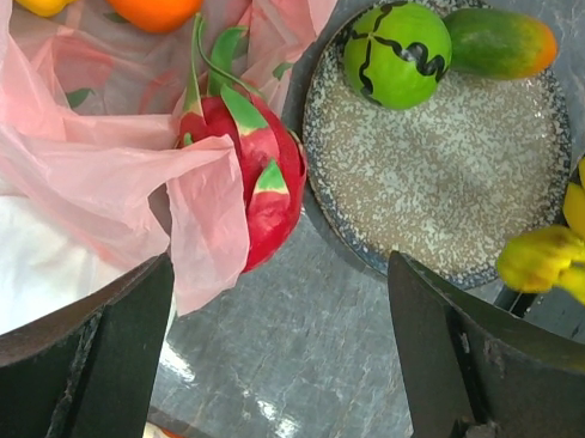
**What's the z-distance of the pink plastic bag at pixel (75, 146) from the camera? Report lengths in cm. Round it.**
22

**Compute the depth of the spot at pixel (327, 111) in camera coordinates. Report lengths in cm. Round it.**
40

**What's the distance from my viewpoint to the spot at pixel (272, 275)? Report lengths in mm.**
397

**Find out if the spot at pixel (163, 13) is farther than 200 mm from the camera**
Yes.

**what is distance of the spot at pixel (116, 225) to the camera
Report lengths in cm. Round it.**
23

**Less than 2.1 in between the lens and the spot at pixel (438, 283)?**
No.

